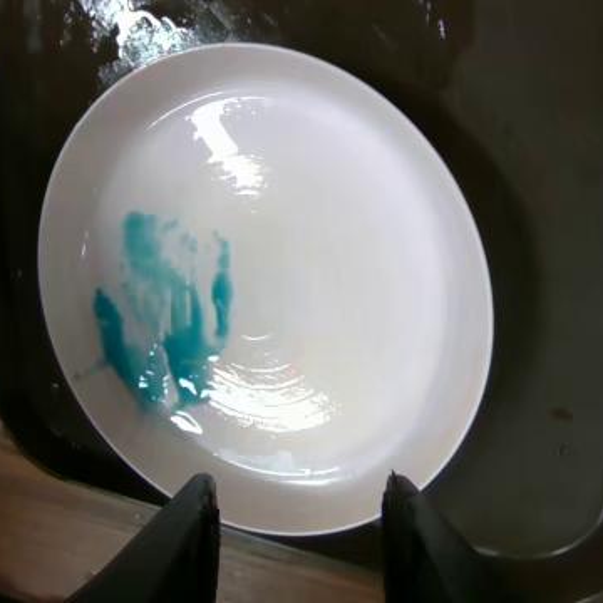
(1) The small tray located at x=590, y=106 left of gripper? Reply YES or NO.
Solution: NO.
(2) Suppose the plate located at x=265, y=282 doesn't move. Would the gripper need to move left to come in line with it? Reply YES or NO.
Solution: YES.
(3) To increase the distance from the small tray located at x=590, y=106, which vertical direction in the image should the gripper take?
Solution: down
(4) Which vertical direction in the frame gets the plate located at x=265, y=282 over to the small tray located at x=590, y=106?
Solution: up
